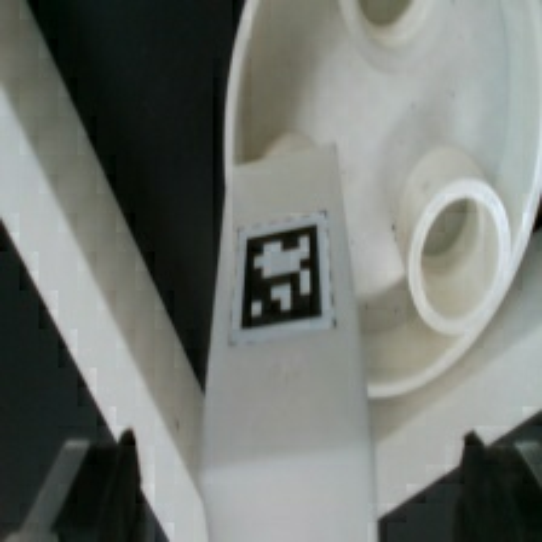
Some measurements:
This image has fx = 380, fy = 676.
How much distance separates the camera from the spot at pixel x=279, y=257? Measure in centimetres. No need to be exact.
10

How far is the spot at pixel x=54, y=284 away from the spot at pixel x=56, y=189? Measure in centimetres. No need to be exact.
2

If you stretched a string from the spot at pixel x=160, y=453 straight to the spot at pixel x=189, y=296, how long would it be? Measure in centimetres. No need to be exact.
4

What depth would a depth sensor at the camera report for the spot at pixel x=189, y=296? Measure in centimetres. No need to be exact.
17

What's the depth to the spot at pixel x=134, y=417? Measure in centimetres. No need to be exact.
15

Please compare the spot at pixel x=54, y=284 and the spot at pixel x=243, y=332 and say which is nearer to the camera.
spot at pixel x=243, y=332

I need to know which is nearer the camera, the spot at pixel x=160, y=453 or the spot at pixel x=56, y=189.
spot at pixel x=56, y=189

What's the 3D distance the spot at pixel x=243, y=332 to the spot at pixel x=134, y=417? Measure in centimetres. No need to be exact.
8

